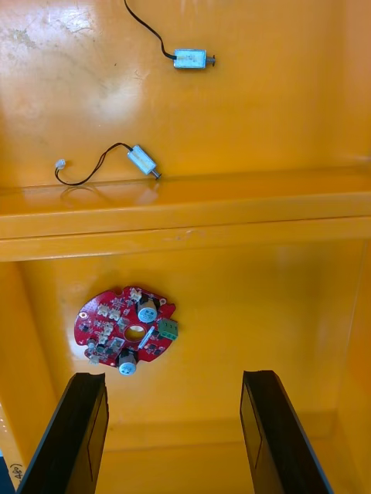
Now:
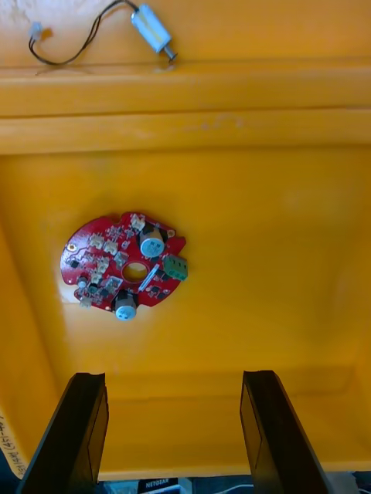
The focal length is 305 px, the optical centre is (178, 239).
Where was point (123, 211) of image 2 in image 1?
[124, 285]
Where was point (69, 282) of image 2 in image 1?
[81, 343]
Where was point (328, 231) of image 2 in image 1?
[292, 294]
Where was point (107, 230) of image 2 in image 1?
[111, 301]
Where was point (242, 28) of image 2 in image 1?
[207, 154]
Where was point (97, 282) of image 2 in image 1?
[103, 342]
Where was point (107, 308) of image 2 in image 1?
[112, 364]
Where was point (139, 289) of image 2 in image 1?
[139, 347]
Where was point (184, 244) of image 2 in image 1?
[174, 309]
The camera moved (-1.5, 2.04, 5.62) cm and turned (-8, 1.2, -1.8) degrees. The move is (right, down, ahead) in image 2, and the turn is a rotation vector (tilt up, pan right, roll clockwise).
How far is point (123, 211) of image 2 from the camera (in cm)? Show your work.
Same point in image 1: (124, 285)
Lens distortion: small
Corrected for the turn = (124, 285) rotated by (8, -1.2, 1.8) degrees = (117, 240)
Disparity in y = 240 - 211 = 29 px
Pixels from centre = 240 - 239 = 1 px
Depth = (focal length * move down - pixels from centre * move ahead) / disparity = (305 * 2.04 - 1 * 5.62) / 29 = (622.2 - 5.62) / 29 = 616.58 / 29 = 21.3 cm
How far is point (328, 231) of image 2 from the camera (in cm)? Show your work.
Same point in image 1: (292, 294)
Lens distortion: small
Corrected for the turn = (292, 294) rotated by (8, -1.2, 1.8) degrees = (282, 254)
Disparity in x = 282 - 328 = -46 px
Pixels from centre = 282 - 178 = 104 px
Depth = (focal length * move right - pixels from centre * move ahead) / disparity = (305 * (-1.5) - 104 * 5.62) / (-46) = (-457.5 - 584.48) / (-46) = -1041.98 / (-46) = 22.7 cm
